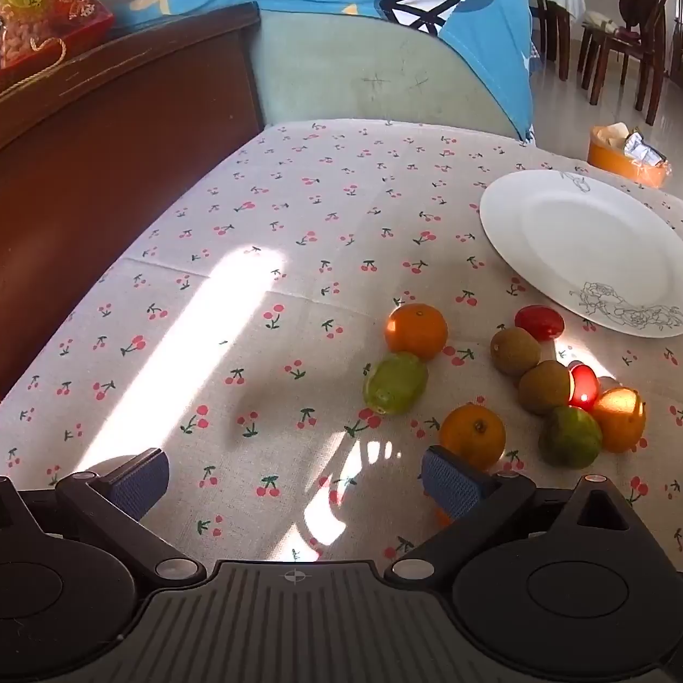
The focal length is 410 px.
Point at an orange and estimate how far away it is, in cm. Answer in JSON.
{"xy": [417, 327], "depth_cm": 20.4}
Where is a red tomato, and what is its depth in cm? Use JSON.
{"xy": [543, 323], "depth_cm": 20.3}
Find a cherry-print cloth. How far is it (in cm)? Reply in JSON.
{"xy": [228, 344], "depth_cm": 24.1}
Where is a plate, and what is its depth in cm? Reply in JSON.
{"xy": [585, 242], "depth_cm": 25.2}
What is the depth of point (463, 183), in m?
0.32
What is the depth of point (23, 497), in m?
0.08
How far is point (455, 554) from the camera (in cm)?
6.5
